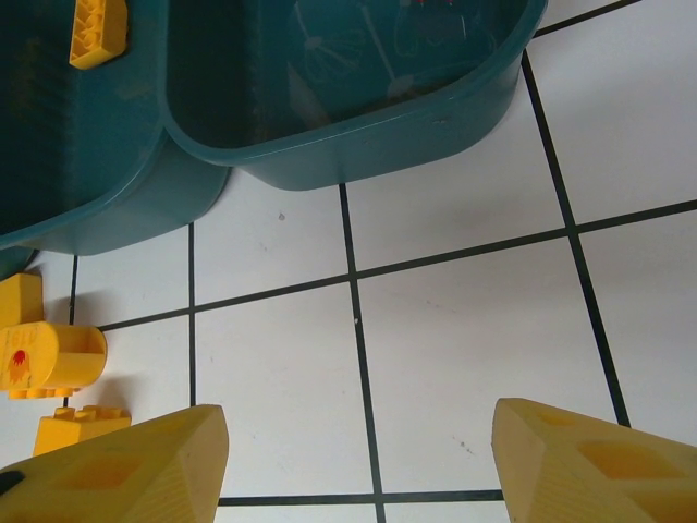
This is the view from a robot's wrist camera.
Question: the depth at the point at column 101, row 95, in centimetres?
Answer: 31.5

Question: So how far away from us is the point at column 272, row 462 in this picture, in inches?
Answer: 8.1

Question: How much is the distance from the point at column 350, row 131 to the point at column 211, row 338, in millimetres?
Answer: 143

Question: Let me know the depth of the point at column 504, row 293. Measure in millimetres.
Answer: 185

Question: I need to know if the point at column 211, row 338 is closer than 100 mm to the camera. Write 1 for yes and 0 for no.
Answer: 0

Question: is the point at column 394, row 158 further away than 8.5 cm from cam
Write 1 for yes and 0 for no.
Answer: 1

